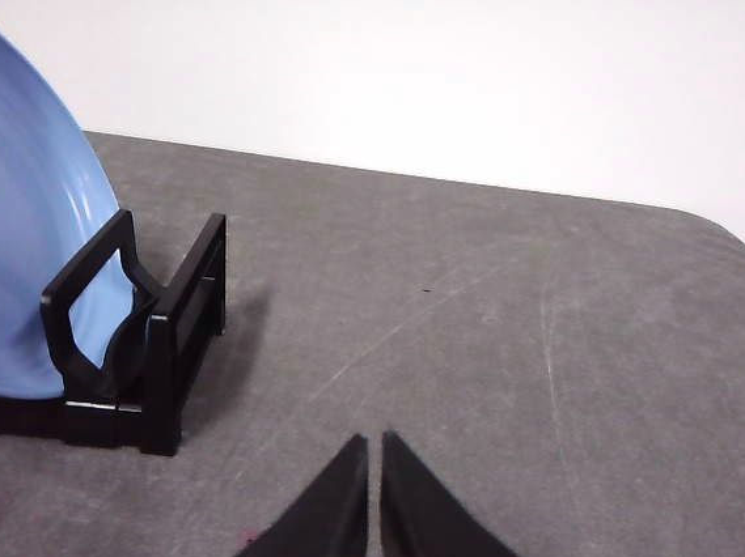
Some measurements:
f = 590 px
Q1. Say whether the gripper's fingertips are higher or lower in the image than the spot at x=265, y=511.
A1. higher

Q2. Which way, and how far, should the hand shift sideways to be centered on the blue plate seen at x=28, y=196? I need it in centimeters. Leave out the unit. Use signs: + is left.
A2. 19.4

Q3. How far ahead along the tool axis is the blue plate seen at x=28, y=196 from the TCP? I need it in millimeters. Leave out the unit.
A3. 232

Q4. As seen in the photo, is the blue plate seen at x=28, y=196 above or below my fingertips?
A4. above

